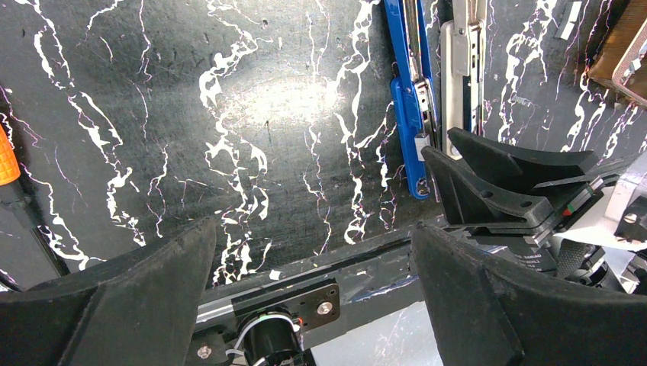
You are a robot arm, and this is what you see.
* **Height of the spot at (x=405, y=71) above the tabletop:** 2.0 cm
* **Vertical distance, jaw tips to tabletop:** 16.3 cm
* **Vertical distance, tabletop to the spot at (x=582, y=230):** 17.8 cm
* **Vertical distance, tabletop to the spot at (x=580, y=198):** 16.0 cm
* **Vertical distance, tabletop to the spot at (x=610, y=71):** 3.9 cm
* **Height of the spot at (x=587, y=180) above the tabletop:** 15.4 cm
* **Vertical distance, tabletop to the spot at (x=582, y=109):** 0.0 cm
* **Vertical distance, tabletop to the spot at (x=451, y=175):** 8.3 cm
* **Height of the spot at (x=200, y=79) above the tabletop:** 0.0 cm
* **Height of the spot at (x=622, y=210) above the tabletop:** 19.2 cm
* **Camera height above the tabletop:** 27.8 cm
